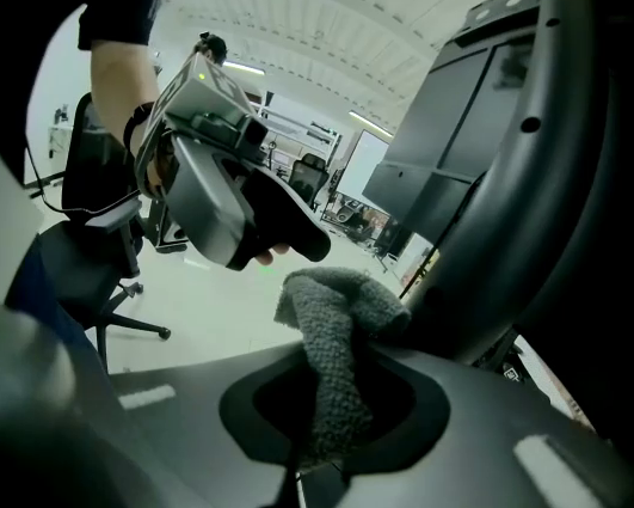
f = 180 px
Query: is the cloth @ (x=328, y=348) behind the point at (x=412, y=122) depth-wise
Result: No.
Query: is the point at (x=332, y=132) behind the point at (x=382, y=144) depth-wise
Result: Yes.
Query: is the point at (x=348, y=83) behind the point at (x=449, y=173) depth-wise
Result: Yes.
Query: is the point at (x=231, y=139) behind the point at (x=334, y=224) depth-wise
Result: No.
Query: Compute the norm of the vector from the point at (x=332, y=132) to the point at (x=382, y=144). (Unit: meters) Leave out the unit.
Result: 2.71
